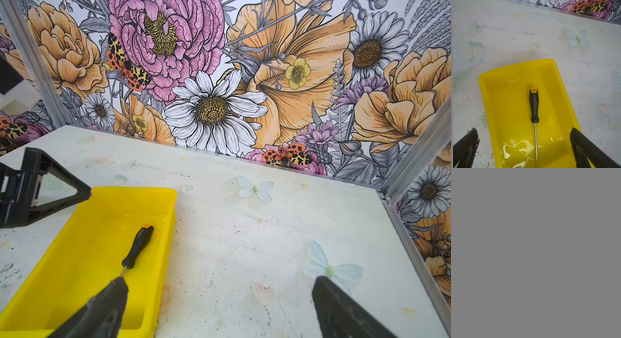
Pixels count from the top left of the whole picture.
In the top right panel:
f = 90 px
Looking at the image, how far left or right of the fingertips is the bin at (x=487, y=102) in centimeters?

7.1 centimeters left

How much does the wrist need to advance for the fingertips to be even with the bin at (x=487, y=102) in centimeters?

around 8.7 centimeters

